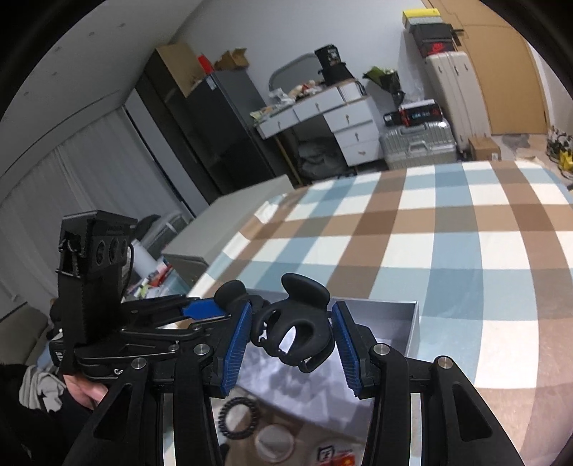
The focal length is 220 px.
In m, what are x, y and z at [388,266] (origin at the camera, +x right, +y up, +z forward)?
(0.116, -0.021, 0.250)

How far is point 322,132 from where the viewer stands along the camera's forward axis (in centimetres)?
188.6

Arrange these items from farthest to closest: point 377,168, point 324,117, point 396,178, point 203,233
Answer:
1. point 377,168
2. point 324,117
3. point 203,233
4. point 396,178

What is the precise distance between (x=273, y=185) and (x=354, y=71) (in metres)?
1.63

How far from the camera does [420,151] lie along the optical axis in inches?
40.68

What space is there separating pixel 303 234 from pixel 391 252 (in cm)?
18.2

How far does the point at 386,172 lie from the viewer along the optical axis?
0.45 metres

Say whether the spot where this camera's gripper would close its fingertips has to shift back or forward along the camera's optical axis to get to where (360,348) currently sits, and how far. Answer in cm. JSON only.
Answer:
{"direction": "back", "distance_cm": 5.3}

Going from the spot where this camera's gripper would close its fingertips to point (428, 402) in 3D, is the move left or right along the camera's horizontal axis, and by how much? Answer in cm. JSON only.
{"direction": "right", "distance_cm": 4.7}

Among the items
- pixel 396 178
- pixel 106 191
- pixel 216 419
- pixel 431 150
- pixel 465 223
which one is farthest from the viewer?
pixel 106 191

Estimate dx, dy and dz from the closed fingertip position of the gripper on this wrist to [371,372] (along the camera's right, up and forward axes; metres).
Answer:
(0.026, -0.007, -0.064)

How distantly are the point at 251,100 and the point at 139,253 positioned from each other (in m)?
1.71

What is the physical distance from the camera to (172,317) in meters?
0.17

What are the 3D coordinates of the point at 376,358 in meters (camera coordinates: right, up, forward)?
(0.030, -0.040, 0.069)

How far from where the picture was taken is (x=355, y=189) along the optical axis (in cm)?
45.7

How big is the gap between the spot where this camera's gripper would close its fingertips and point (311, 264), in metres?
0.20

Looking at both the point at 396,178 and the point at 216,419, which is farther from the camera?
the point at 396,178

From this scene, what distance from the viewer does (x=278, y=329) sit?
10.4 cm

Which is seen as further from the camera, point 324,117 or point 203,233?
point 324,117

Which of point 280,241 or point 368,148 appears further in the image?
point 368,148

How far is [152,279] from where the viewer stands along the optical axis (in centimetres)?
94.2

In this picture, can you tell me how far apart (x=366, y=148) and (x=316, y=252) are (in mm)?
1431

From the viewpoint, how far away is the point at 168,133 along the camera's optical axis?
2.21 meters

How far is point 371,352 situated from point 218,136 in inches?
90.42

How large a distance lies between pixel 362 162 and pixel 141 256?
5.379 feet

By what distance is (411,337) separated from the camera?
112 mm

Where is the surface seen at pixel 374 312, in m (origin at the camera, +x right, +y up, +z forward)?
(0.063, -0.049, 0.158)
